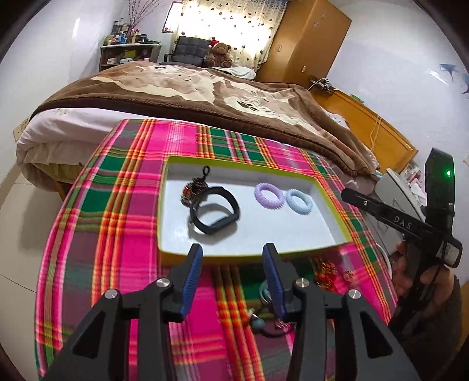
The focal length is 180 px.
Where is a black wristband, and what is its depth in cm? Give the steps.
Position in the image: (230, 219)
Edges: (202, 191), (223, 228)
Span in pixels = sqrt((223 - 202)**2 + (228 - 191)**2) = 43 px
True span ~ 5.3 cm
Depth = focal length * true span / span in pixels = 180 * 5.3 / 43 = 22.2 cm
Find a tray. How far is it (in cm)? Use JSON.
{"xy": [240, 242], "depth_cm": 21.7}
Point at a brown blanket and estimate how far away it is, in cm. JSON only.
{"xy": [149, 88], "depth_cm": 61.6}
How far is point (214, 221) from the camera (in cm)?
22.7
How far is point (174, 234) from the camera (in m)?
0.196
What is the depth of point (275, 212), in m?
0.273
